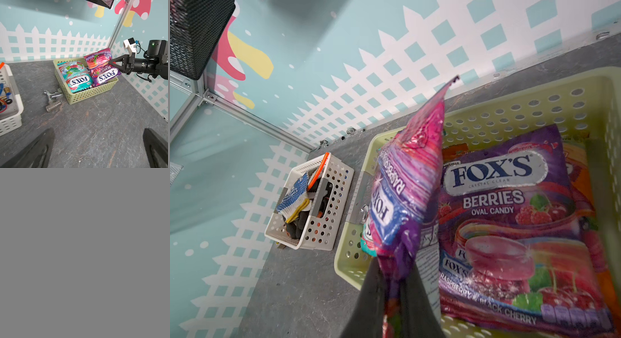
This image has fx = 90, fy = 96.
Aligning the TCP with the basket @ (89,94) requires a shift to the left.
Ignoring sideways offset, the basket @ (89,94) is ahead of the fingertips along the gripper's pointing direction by 306mm.
